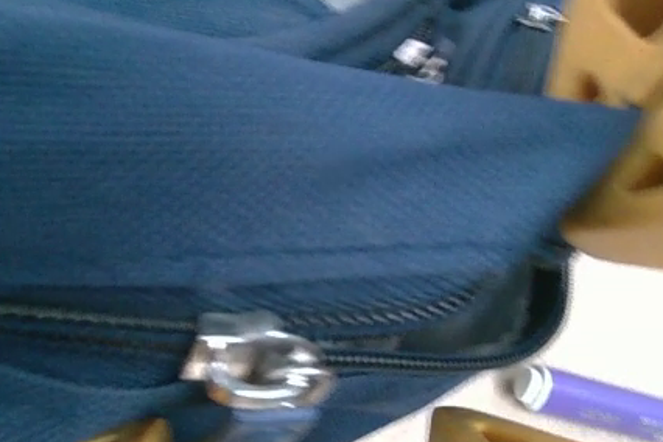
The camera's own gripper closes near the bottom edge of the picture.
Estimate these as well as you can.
**Question:** Determine the lateral and vertical displacement of the end effector required to align it with the bag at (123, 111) in the gripper's frame. Measure in mm.
**Answer:** left by 17 millimeters; up by 55 millimeters

